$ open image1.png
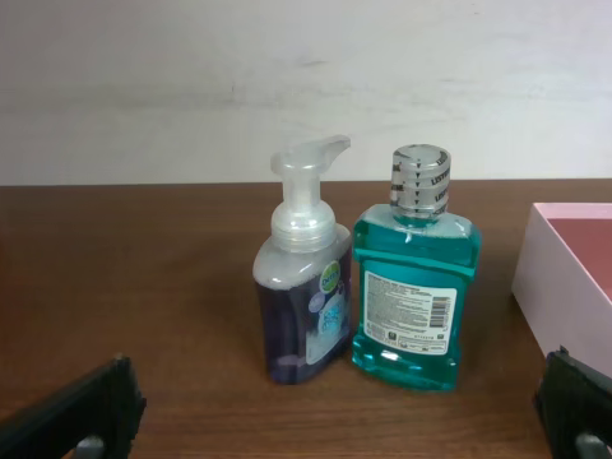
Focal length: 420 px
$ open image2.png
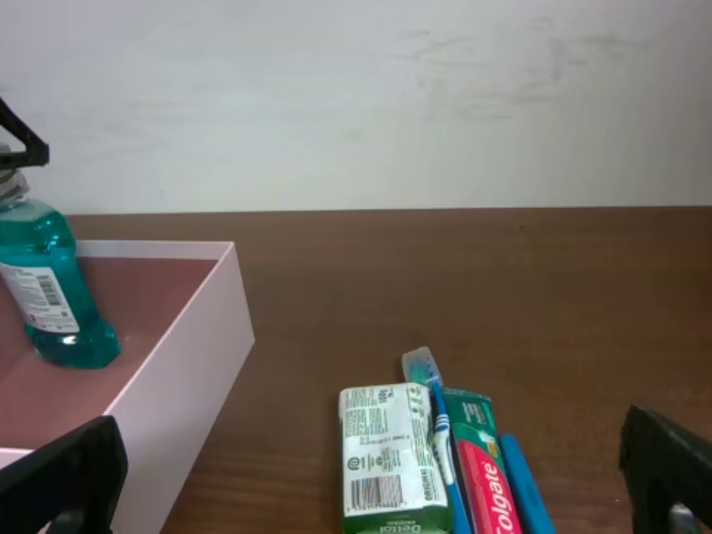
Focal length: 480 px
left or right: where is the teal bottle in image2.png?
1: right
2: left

2

